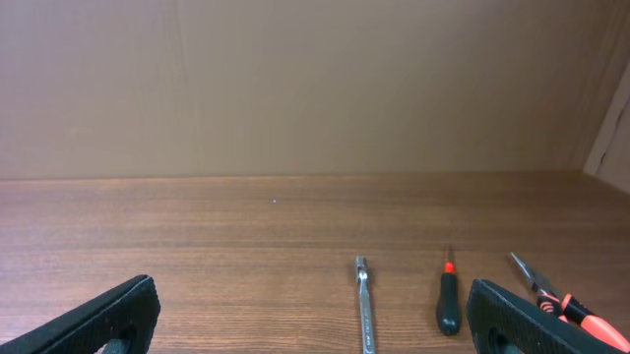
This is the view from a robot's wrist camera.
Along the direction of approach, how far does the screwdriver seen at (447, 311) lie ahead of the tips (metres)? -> 0.15 m
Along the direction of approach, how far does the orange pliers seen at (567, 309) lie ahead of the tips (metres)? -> 0.16 m
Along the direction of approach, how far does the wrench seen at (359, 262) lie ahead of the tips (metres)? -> 0.23 m
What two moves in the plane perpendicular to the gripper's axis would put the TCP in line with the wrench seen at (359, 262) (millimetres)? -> 54 mm right, 176 mm down
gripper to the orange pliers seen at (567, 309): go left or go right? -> right
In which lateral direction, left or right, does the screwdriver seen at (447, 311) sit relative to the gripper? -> right
